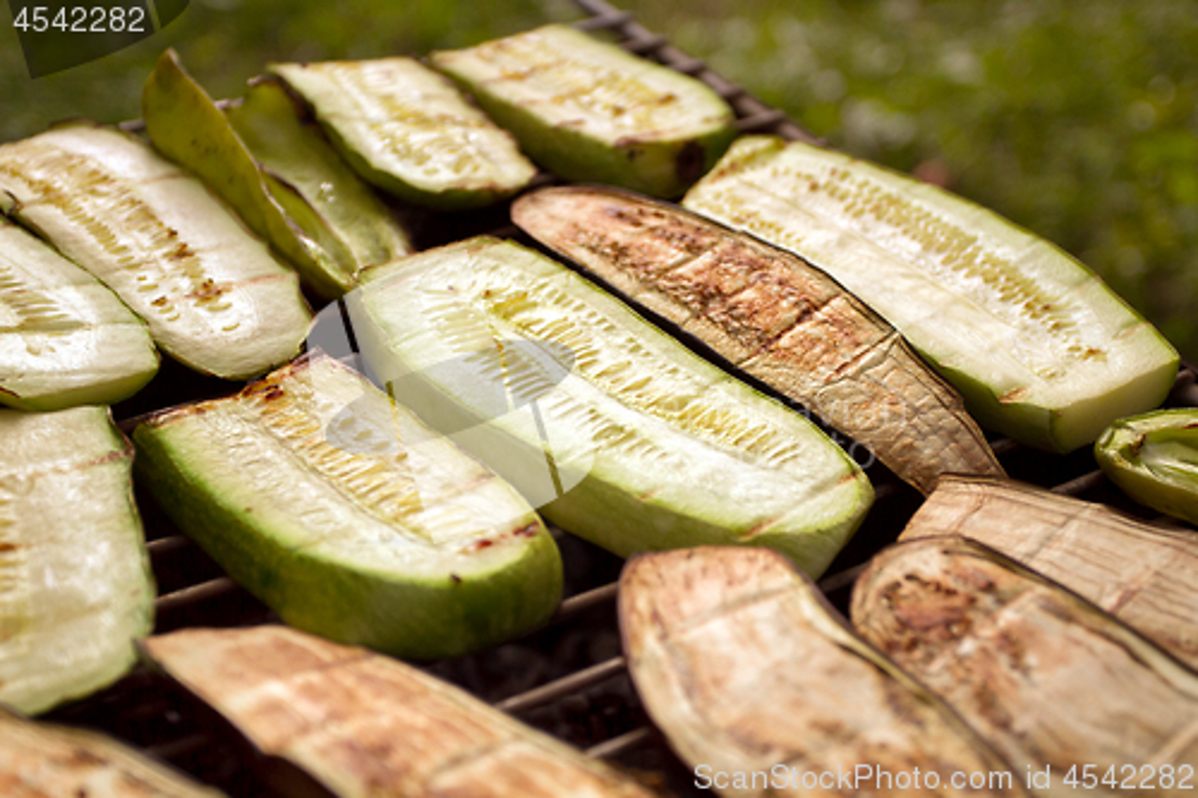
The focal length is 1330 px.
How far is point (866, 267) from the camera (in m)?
0.411
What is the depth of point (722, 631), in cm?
29.6
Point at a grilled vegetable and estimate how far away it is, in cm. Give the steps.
Pixel: (602, 410)
Endpoints: (362, 286), (846, 535)
Apparent size = √((846 − 362)² + (535 − 286)²) = 544 px
Real size ≈ 14.5 cm
Depth = focal length × real size / apparent size = 1330 × 14.5 / 544 = 35.5 cm
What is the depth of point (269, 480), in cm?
33.2
